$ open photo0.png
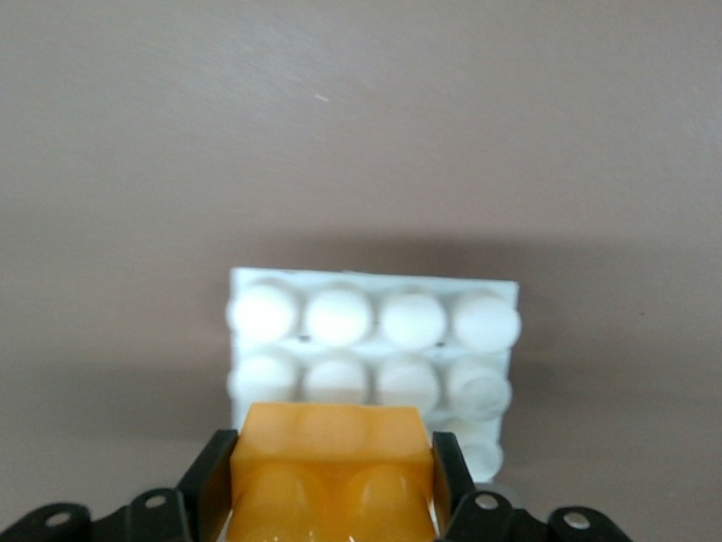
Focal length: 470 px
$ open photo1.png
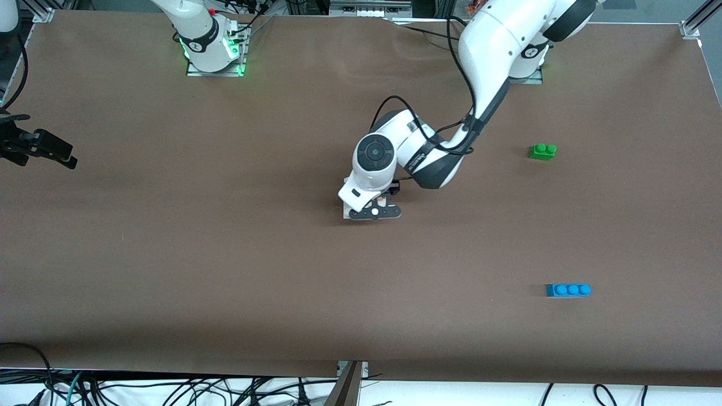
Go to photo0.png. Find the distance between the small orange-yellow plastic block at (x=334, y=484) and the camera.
About 14.0 cm from the camera.
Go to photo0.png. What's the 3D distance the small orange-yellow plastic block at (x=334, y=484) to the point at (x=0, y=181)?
Approximately 19.6 cm.
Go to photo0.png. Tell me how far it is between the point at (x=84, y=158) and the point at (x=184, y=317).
Around 8.2 cm.
